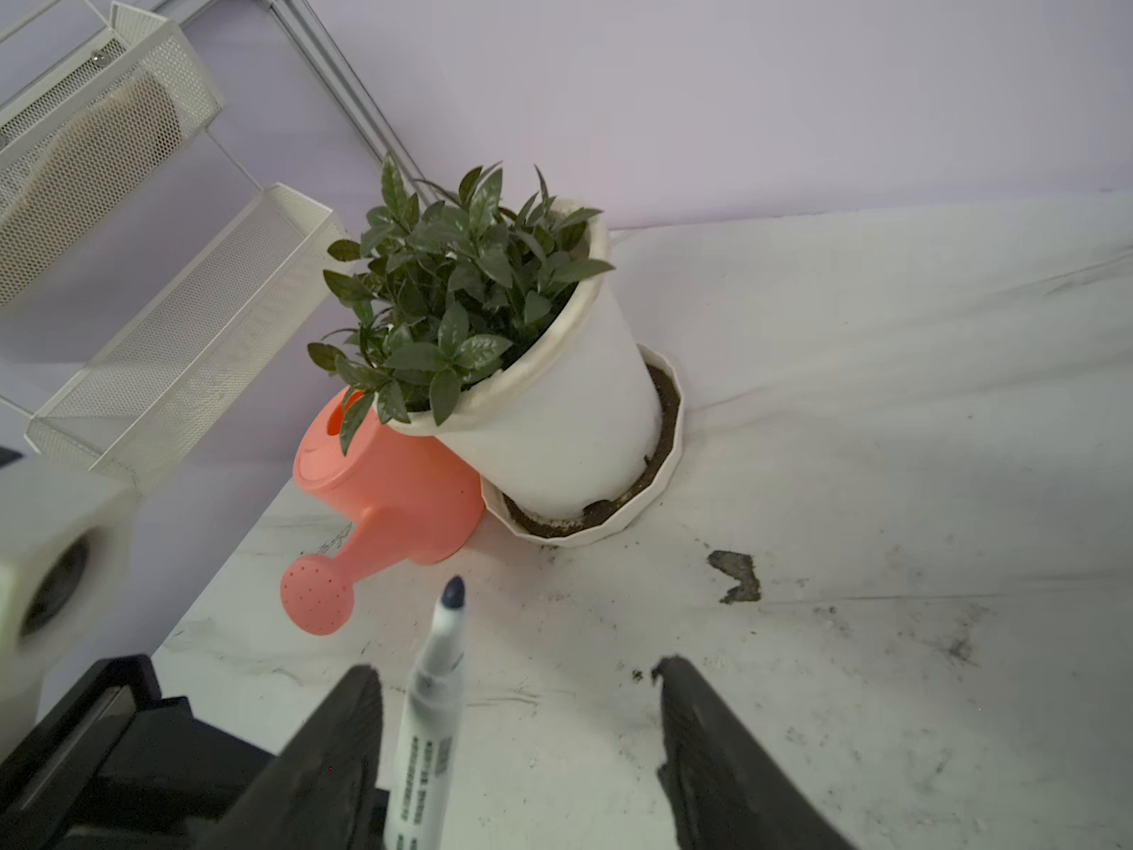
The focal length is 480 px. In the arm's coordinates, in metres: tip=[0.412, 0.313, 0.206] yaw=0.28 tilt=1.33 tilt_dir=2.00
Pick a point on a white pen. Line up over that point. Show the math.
White pen: at (425, 798)
Spot straight below the gripper: (732, 837)
Offset right in the picture ≈ -0.016 m
Offset up in the picture ≈ -0.016 m (measured parallel to the ground, though from here the point appears above the landing spot)
Picture right, in the arm's axes = (cos(yaw), sin(yaw)) = (cos(0.28), sin(0.28)) = (0.961, 0.276)
Picture up, in the arm's axes = (-sin(yaw), cos(yaw)) = (-0.276, 0.961)
Move = offset right × picture right + offset up × picture up = -0.016 × (0.961, 0.276) + (-0.016) × (-0.276, 0.961) = (-0.011, -0.020) m
Target = tip + move = (0.412, 0.313) + (-0.011, -0.020) = (0.401, 0.293) m
Distance to move = √((-0.011)² + (-0.020)²) = 0.023 m
Lined up to begin with (within 0.02 m)? 0.023 ≥ 0.02, so no
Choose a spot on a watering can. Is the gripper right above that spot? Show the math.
Watering can: at (396, 485)
Spot straight below the gripper: (732, 837)
Offset right in the picture ≈ -0.148 m
Offset up in the picture ≈ 0.172 m
Picture right, in the arm's axes = (cos(yaw), sin(yaw)) = (cos(0.28), sin(0.28)) = (0.961, 0.276)
Picture up, in the arm's axes = (-sin(yaw), cos(yaw)) = (-0.276, 0.961)
Move = offset right × picture right + offset up × picture up = -0.148 × (0.961, 0.276) + 0.172 × (-0.276, 0.961) = (-0.190, 0.124) m
Target = tip + move = (0.412, 0.313) + (-0.190, 0.124) = (0.222, 0.437) m
Distance to move = √((-0.190)² + 0.124²) = 0.227 m
Lined up (within 0.02 m)? 0.227 ≥ 0.02, so no
